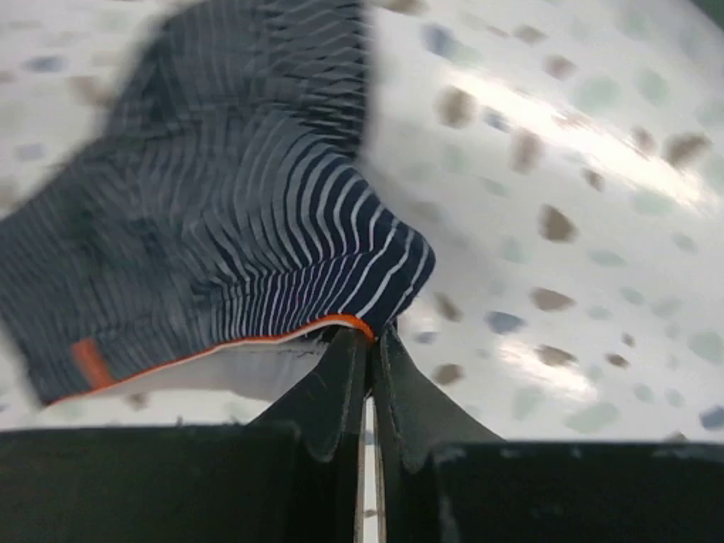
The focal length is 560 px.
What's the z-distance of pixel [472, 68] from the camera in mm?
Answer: 268 millimetres from the camera.
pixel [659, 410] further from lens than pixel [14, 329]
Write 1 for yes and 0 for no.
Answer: 0
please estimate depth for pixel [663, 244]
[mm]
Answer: The camera is 272 millimetres from pixel [663, 244].
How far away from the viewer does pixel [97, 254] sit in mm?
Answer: I'd say 313 millimetres.
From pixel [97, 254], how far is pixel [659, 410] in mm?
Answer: ~317 millimetres
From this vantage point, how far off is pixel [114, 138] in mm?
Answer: Maybe 296 millimetres.
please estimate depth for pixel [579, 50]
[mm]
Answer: Pixel [579, 50] sits about 259 millimetres away.
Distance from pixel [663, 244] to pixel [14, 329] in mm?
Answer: Around 369 millimetres, point to point.
